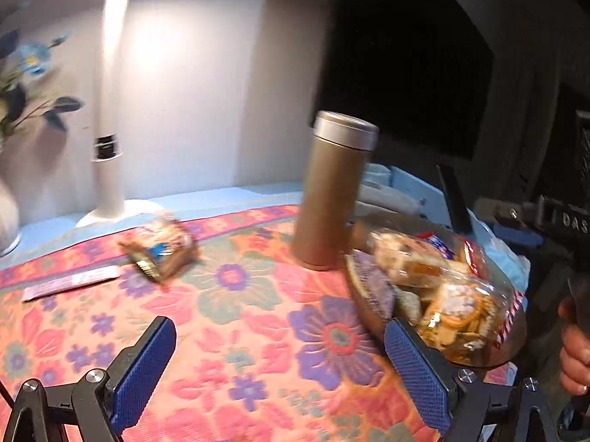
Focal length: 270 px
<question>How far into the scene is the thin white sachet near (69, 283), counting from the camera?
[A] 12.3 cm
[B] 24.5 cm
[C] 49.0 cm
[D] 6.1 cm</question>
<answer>B</answer>
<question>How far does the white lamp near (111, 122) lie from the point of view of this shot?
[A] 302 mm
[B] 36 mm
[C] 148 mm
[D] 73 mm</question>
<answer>A</answer>
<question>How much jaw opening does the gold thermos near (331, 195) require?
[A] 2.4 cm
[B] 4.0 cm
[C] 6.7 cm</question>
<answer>C</answer>
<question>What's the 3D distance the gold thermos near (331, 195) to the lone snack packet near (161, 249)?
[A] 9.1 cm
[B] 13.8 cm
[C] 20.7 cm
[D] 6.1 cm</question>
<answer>C</answer>
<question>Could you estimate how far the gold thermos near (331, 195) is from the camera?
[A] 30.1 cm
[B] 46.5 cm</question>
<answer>A</answer>
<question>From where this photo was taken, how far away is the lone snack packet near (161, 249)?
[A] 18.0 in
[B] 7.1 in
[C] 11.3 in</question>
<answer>C</answer>
